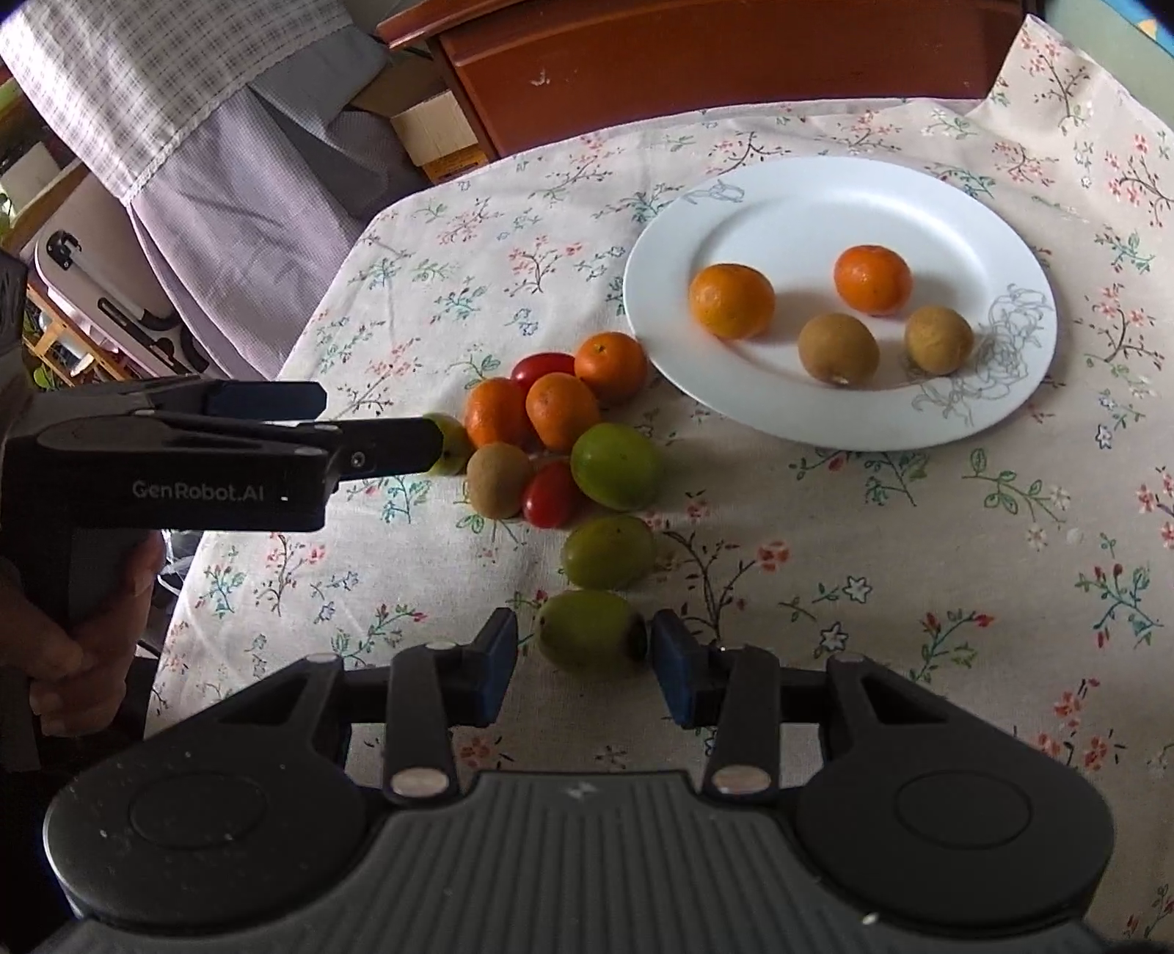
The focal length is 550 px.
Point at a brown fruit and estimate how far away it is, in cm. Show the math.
Position in the image: (497, 479)
Edge pixels: (484, 516), (509, 444)
Span in pixels = √((509 - 484)² + (516 - 444)²) = 76 px
True span ≈ 2.9 cm
Depth = focal length · true span / span in pixels = 550 · 2.9 / 76 = 21.0 cm
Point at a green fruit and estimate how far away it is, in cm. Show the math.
Position in the image: (591, 633)
Edge pixels: (591, 591), (591, 675)
Span in pixels = 675 - 591 = 84 px
True span ≈ 2.3 cm
Depth = focal length · true span / span in pixels = 550 · 2.3 / 84 = 15.1 cm
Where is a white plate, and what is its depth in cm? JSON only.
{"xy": [844, 199], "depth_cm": 24.0}
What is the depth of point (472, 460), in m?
0.21
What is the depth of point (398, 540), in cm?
23.2
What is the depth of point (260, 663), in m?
0.22
